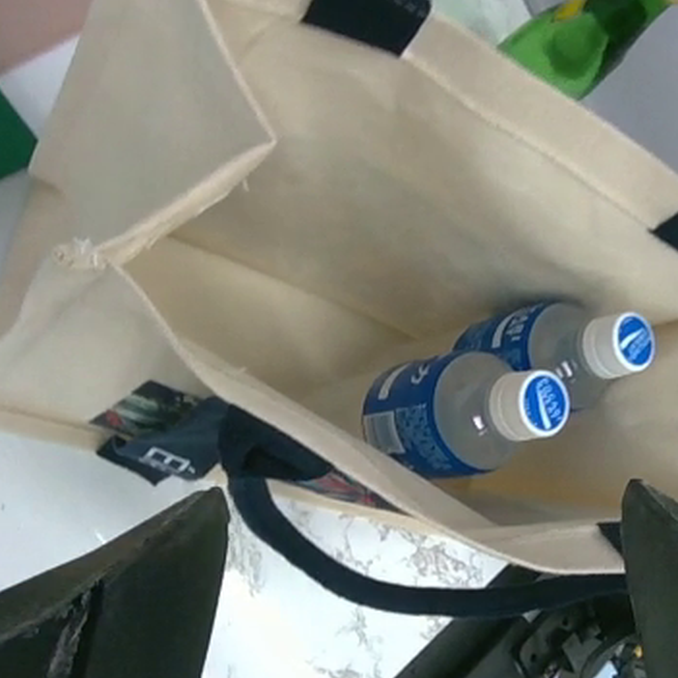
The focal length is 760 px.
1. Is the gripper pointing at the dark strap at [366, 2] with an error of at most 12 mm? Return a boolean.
False
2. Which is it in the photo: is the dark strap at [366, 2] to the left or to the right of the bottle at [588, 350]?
left
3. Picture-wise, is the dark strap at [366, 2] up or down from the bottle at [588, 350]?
up
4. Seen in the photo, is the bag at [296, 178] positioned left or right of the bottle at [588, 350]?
left
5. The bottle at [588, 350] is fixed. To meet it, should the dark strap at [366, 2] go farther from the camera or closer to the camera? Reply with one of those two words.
farther
